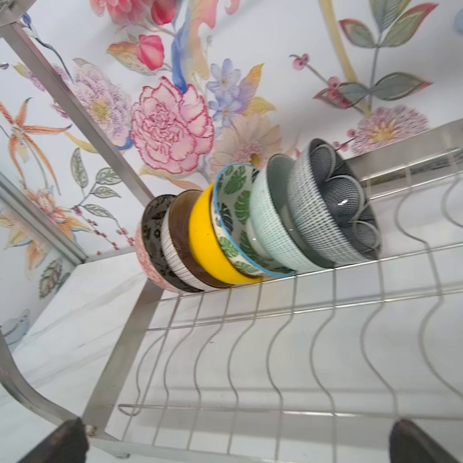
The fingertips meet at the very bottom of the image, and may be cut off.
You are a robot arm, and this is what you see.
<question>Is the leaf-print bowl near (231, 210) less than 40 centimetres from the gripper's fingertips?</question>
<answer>yes</answer>
